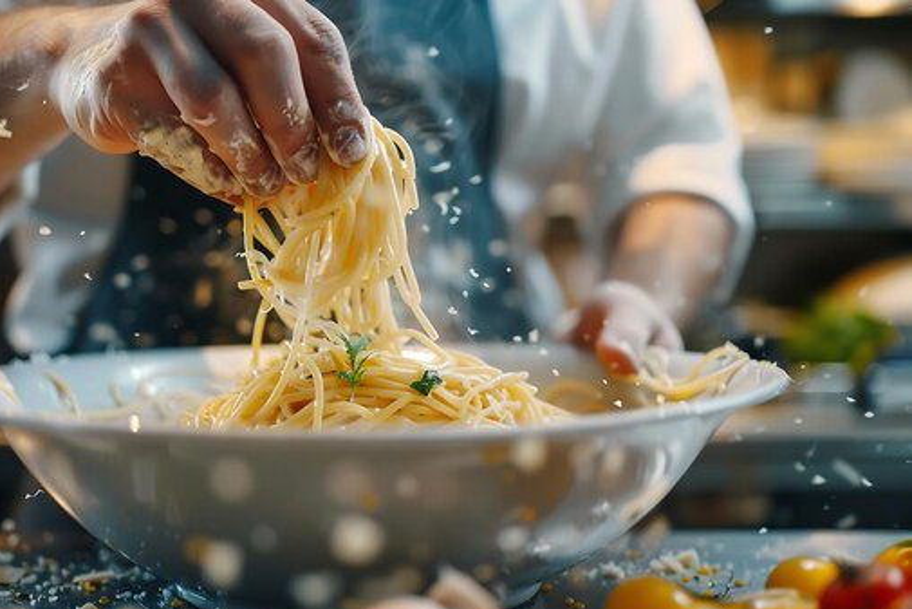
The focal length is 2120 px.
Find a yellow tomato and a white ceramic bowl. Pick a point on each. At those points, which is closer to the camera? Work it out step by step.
Yellow tomato: at (804, 575), depth ~ 93.0 cm
White ceramic bowl: at (336, 483), depth ~ 84.2 cm
Comparison: 84.2 < 93.0
Closer to the camera: white ceramic bowl
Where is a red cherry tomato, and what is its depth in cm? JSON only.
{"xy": [862, 593], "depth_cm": 81.0}
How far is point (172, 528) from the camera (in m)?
0.889
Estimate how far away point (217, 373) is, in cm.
116.2
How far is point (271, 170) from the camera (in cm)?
95.5
